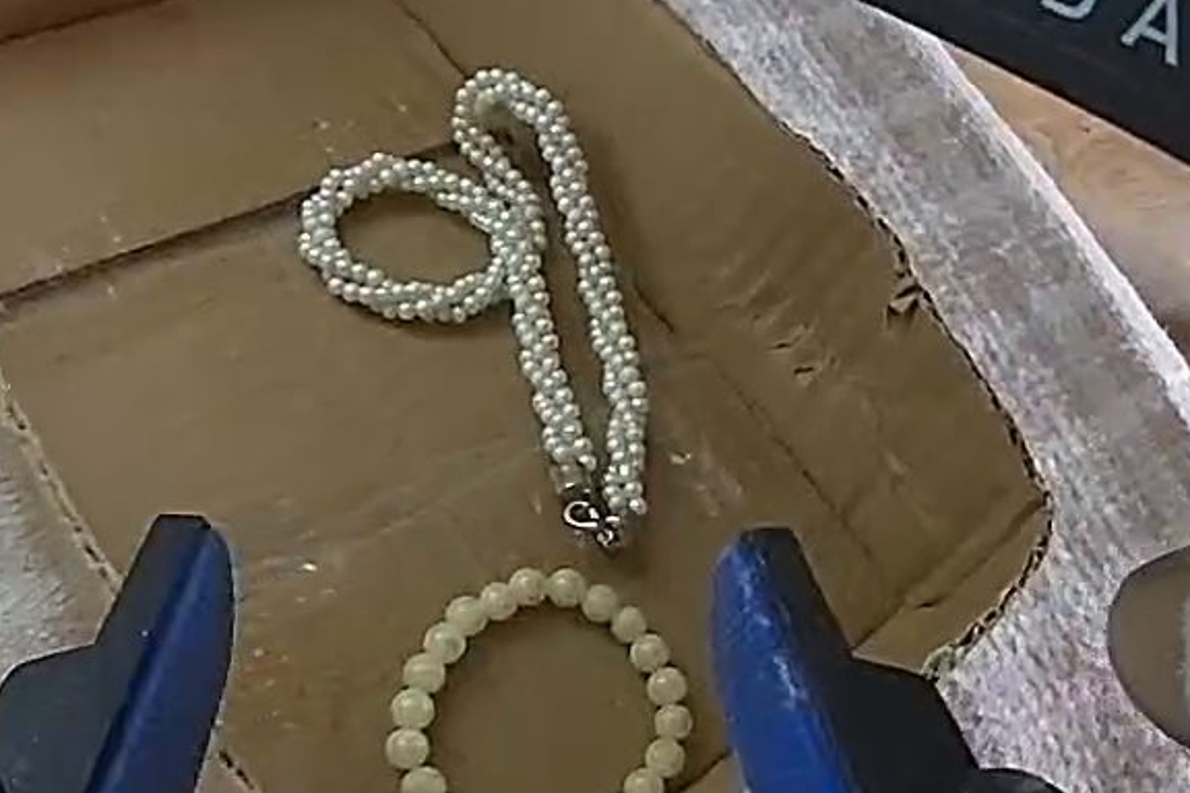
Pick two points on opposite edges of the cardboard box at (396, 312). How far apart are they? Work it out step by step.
Physical span ~ 17.4 cm
Endpoints: (55, 482), (777, 123)
Apparent span = sqrt((777 - 55)**2 + (482 - 123)**2) = 806 px
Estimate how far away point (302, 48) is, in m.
0.34
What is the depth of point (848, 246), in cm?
27.2
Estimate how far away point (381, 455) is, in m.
0.27
